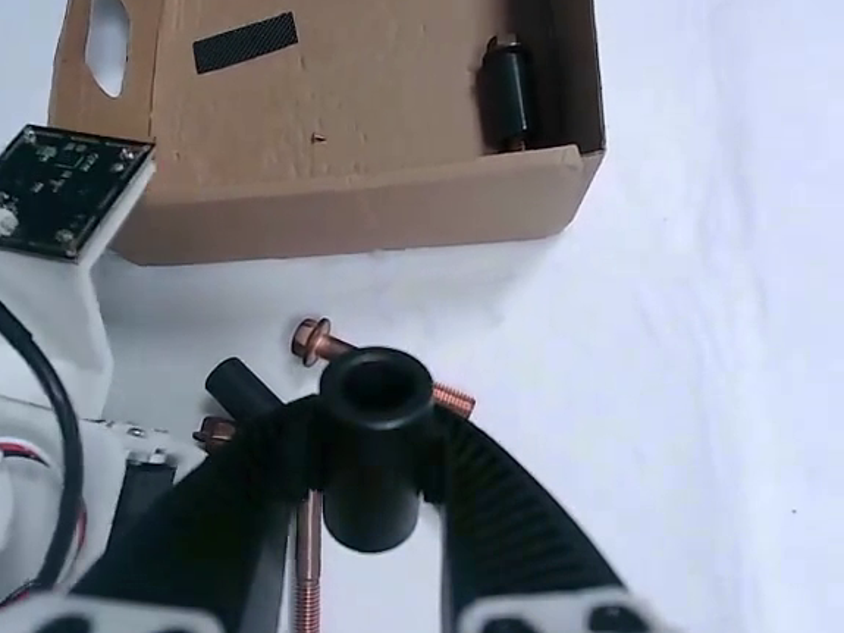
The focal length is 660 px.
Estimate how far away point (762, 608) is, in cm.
22.3
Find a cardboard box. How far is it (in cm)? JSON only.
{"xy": [376, 78], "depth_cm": 29.8}
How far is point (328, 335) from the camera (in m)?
0.26
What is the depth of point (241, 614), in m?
0.08
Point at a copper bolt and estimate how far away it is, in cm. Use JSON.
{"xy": [311, 342], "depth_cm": 25.7}
